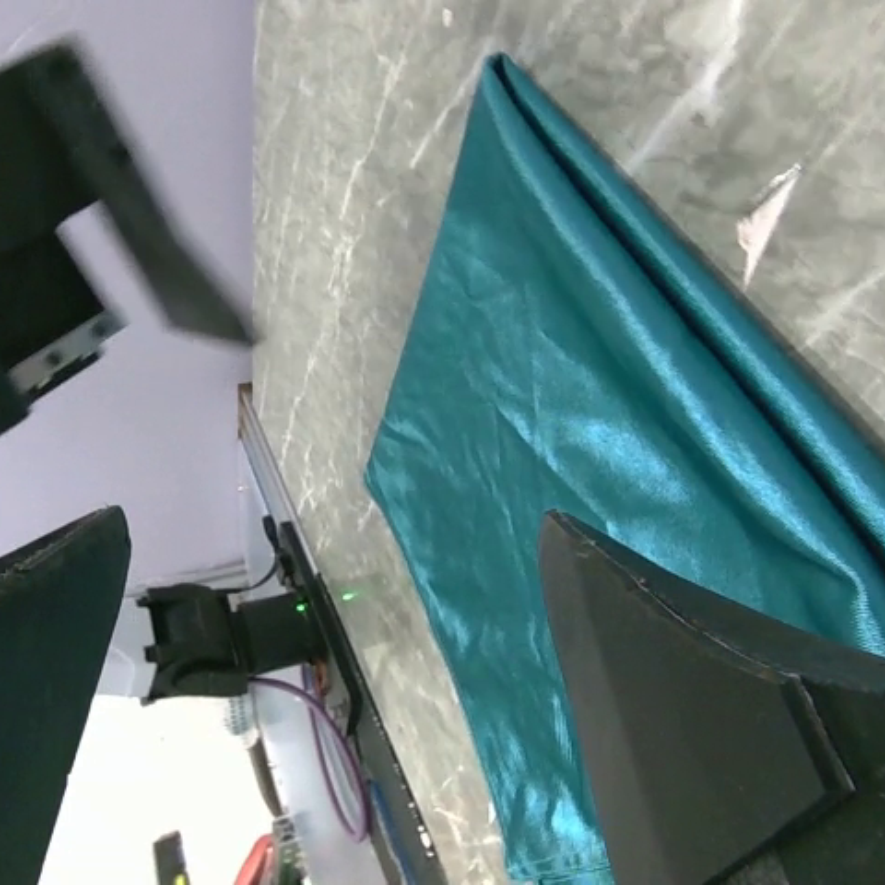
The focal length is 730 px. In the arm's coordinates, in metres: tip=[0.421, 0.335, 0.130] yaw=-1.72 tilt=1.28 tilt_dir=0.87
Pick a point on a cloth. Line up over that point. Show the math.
Cloth: at (585, 377)
Spot straight below the gripper: (712, 467)
Offset right in the image ≈ -0.064 m
Offset up in the image ≈ 0.007 m
Image right, in the arm's axes = (cos(yaw), sin(yaw)) = (cos(-1.72), sin(-1.72)) = (-0.149, -0.989)
Image up, in the arm's axes = (-sin(yaw), cos(yaw)) = (0.989, -0.149)
Move = offset right · image right + offset up · image up = -0.064 · (-0.149, -0.989) + 0.007 · (0.989, -0.149) = (0.016, 0.062) m
New position = tip + move = (0.421, 0.335) + (0.016, 0.062) = (0.437, 0.397) m
Distance to move = √(0.016² + 0.062²) = 0.064 m
Lined up before the move (within 0.02 m)? 0.064 ≥ 0.02, so no
